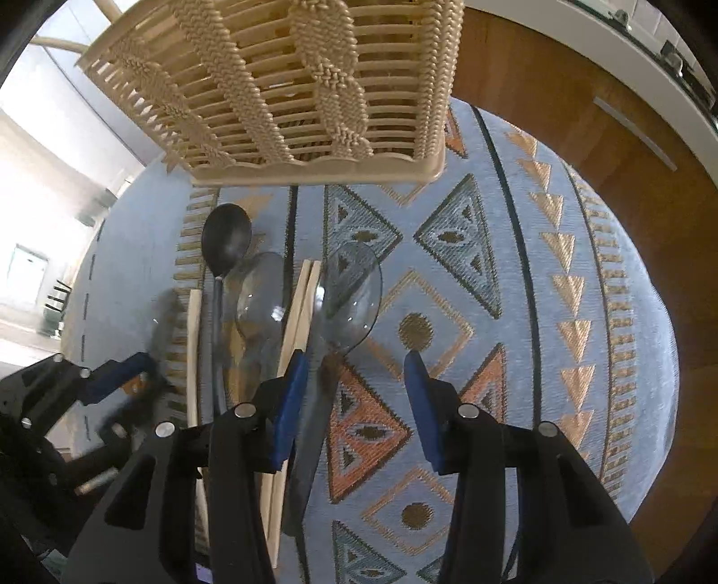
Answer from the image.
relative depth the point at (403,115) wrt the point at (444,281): -1.2 inches
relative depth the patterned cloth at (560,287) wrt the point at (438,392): 1.4 inches
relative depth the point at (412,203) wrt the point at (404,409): 1.0 inches
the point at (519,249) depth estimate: 5.2 inches
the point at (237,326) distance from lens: 5.5 inches
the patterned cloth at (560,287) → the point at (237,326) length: 7.2 inches
